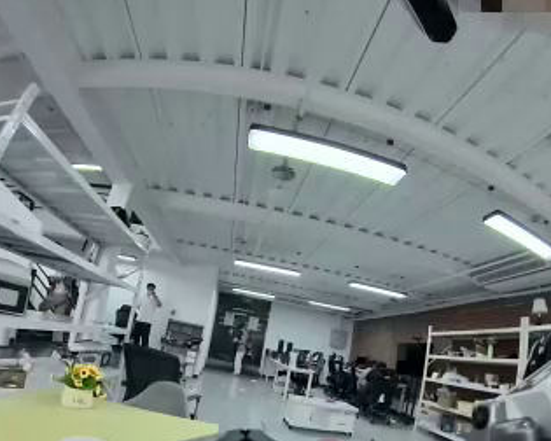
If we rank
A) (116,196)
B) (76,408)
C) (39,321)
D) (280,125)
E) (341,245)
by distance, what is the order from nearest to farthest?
(76,408) < (39,321) < (280,125) < (116,196) < (341,245)

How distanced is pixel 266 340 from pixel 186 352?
67.14 inches

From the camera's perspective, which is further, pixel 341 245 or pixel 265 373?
pixel 265 373

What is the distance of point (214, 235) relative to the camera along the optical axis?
461.1 cm

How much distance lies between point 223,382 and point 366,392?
2.85m

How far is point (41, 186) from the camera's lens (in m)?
1.39

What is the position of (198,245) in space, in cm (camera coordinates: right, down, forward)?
(-151.4, 46.3, 512.1)

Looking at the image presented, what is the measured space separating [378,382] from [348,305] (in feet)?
5.11

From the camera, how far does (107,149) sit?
90.62 inches

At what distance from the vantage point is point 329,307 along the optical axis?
5.05 metres

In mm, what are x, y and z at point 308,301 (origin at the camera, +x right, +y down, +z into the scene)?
(682, 1564, 5053)

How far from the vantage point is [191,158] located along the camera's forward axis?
279.2 centimetres

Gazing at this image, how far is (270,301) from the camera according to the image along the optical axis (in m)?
5.27

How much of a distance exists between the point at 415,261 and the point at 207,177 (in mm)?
3077

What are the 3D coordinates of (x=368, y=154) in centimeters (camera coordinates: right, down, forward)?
(65.0, -47.7, 192.7)

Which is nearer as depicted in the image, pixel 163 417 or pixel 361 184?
pixel 163 417

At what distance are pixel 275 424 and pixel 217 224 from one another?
122.83 inches

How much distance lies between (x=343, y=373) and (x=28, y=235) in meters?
5.16

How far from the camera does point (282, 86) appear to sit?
1791mm

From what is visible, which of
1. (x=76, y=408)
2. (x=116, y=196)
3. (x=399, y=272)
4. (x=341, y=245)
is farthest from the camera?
(x=399, y=272)

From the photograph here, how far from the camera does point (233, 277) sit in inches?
205.55

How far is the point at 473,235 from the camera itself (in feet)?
10.20
